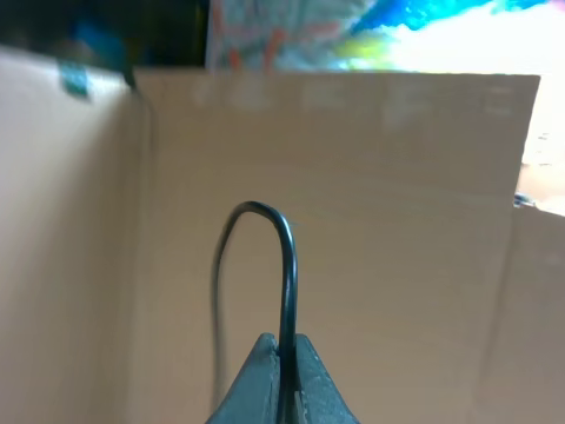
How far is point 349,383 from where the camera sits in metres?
0.584

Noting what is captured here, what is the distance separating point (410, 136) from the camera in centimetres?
51.1

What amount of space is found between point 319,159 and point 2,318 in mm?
554

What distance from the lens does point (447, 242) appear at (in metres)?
0.503

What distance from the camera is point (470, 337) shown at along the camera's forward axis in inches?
19.72

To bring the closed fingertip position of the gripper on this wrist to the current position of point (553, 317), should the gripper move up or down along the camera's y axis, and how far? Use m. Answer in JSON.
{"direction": "down", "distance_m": 0.094}

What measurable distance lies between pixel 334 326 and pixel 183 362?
0.347 m

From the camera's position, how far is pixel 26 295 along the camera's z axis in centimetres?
62.2

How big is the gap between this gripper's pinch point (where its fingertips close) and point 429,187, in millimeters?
461

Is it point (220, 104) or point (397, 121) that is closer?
point (397, 121)

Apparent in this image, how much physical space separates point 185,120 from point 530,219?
551 mm

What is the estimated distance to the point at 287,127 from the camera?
591mm

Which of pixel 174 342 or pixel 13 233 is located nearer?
pixel 13 233

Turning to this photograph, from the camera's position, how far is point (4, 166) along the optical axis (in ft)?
1.827

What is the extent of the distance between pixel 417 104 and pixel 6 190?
60.3cm

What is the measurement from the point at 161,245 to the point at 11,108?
0.330m

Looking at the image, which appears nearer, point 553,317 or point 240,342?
point 553,317

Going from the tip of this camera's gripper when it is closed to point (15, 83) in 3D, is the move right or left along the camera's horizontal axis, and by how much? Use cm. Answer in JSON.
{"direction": "left", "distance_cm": 38.6}

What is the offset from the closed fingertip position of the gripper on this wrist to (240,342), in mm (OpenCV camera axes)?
(-75, 198, 589)

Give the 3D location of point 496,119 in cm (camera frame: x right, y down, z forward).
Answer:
(26.3, -11.4, 46.5)

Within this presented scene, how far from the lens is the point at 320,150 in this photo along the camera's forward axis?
1.870 ft

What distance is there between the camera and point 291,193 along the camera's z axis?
599 mm

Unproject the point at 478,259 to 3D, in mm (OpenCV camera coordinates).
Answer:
(253, 61, 488)

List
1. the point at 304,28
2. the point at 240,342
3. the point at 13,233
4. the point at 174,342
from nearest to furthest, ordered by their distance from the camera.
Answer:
the point at 13,233, the point at 240,342, the point at 174,342, the point at 304,28

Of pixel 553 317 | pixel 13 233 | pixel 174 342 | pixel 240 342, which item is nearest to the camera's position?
pixel 553 317

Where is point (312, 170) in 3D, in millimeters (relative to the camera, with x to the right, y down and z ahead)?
(46, -63, 579)

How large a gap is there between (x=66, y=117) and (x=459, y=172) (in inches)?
23.73
